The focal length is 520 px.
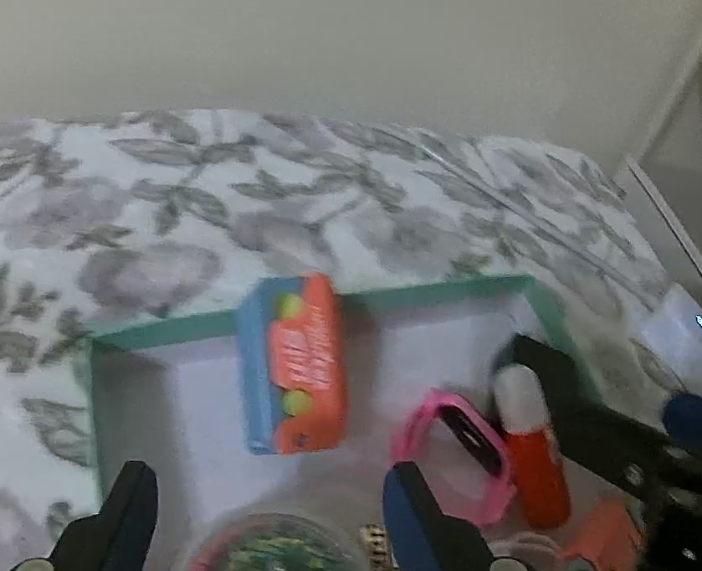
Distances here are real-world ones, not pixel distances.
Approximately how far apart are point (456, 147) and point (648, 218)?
0.25 meters

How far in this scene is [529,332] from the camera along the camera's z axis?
278 millimetres

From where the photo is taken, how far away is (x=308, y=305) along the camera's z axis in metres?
0.20

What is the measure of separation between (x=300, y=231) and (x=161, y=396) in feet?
0.42

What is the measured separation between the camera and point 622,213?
1.381 feet

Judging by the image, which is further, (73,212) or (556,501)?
(73,212)

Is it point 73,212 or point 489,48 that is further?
point 489,48

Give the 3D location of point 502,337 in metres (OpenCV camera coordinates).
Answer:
(0.084, 0.027, 0.275)

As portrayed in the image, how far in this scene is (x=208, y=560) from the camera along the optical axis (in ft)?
0.47

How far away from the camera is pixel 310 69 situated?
1.205ft

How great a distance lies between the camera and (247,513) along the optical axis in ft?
0.50

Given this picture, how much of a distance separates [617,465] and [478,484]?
104 millimetres

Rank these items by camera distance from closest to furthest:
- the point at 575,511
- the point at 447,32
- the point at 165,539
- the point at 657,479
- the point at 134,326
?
the point at 657,479 < the point at 165,539 < the point at 134,326 < the point at 575,511 < the point at 447,32

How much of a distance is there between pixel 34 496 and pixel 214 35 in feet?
1.03

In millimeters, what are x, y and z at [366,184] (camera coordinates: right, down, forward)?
(11, -66, 334)

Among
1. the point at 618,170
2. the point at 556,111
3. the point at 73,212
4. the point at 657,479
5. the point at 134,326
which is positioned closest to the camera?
the point at 657,479

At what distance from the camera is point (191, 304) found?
23.8cm

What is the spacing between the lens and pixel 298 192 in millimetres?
313

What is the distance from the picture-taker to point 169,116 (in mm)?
333

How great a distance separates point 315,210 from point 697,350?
10.76 inches

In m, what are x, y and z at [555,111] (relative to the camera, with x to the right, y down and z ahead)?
(0.199, -0.167, 0.446)

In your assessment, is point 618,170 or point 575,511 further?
point 618,170

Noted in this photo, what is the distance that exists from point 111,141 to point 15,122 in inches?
3.35
